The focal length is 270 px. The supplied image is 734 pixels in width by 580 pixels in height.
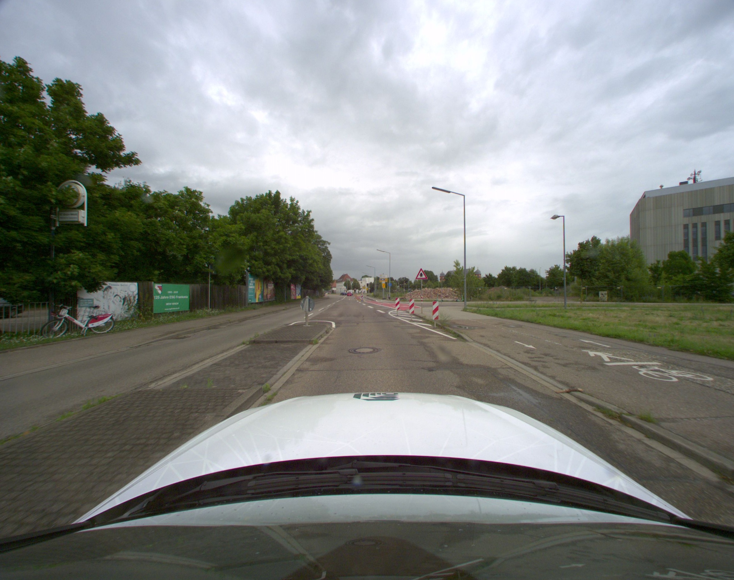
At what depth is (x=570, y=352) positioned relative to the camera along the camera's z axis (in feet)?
20.4

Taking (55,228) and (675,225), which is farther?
(675,225)

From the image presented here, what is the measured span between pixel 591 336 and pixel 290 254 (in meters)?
28.3

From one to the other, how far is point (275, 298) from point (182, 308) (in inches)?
592

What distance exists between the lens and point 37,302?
8.96m

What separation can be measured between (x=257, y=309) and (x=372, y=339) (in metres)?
17.0

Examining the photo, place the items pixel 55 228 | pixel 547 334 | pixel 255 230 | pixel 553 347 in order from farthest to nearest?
1. pixel 255 230
2. pixel 55 228
3. pixel 547 334
4. pixel 553 347

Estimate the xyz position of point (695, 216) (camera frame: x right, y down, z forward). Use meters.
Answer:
(72.42, -15.83, 61.56)

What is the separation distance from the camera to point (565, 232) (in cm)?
2083

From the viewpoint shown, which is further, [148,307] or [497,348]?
[148,307]

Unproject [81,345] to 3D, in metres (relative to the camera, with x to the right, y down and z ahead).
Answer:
(-8.47, 1.65, 8.00)

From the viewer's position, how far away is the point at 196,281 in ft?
56.4

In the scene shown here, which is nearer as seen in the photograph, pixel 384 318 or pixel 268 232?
pixel 384 318

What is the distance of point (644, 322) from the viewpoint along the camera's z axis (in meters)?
11.1

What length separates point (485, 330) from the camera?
983 centimetres

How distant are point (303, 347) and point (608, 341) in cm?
826

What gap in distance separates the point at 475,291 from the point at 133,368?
4146 cm

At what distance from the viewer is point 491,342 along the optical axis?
7795 millimetres

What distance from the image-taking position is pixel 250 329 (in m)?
11.6

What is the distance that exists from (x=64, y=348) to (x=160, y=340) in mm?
2199

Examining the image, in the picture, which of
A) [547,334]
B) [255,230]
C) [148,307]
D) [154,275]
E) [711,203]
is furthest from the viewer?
[711,203]

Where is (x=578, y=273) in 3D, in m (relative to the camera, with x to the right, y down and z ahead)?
(19.56, -1.35, 26.05)

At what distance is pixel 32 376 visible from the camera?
5355 mm
